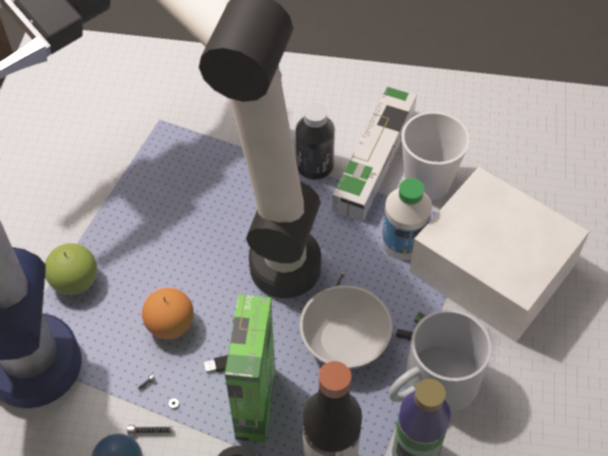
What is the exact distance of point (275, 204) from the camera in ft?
3.518

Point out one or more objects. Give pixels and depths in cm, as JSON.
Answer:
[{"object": "mug", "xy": [446, 355], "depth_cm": 115.7}, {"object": "bolt", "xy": [148, 429], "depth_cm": 110.2}]

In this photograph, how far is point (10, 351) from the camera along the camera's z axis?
102.2cm

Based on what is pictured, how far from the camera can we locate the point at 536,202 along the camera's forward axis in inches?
46.98

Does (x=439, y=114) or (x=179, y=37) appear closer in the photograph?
(x=439, y=114)

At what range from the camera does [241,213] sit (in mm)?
1281

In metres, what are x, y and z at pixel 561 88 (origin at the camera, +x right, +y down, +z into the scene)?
(0.377, -0.203, 1.406)

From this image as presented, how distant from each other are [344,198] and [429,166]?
4.65 inches

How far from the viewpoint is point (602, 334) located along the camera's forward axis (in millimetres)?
1179

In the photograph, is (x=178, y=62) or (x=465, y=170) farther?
(x=178, y=62)

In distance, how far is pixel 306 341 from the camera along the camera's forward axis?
112.9 centimetres

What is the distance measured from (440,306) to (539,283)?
0.433 feet

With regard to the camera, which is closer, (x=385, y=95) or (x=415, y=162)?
(x=415, y=162)

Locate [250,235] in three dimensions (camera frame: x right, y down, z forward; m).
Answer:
(-0.062, 0.008, 1.117)

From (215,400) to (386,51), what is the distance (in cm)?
138.0

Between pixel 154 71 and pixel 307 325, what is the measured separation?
494 millimetres

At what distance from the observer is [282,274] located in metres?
1.186

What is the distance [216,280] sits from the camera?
1222 mm
